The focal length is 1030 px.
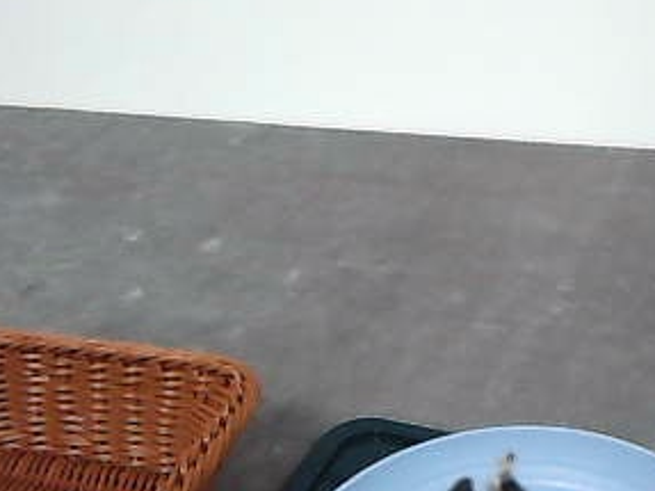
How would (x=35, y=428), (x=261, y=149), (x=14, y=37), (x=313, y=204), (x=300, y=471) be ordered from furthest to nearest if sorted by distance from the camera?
(x=14, y=37)
(x=261, y=149)
(x=313, y=204)
(x=35, y=428)
(x=300, y=471)

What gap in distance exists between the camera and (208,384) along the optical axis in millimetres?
507

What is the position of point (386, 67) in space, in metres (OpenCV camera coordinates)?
(0.049, -0.144, 0.847)

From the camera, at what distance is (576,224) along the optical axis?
690 mm

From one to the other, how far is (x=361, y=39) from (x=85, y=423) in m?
0.422

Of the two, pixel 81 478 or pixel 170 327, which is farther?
pixel 170 327

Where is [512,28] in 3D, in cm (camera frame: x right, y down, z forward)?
(14.0, -16.5, 78.2)

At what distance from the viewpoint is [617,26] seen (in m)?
0.743

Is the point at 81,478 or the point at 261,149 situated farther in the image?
the point at 261,149

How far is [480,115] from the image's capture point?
82.9 cm

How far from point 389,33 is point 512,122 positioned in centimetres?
12.0

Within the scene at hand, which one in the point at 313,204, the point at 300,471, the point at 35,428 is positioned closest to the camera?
the point at 300,471

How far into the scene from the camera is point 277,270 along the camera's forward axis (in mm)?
697

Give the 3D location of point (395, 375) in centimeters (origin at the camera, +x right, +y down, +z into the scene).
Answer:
(3.8, 7.3, 57.6)

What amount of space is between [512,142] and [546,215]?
13.0 cm

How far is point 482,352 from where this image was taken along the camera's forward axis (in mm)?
579

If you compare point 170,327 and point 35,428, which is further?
point 170,327

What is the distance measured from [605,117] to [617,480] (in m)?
0.406

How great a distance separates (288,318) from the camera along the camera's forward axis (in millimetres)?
644

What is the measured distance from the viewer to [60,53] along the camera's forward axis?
39.01 inches

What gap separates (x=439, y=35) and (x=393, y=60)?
4.7 cm

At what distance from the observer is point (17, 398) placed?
0.556 metres

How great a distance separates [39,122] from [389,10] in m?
0.363
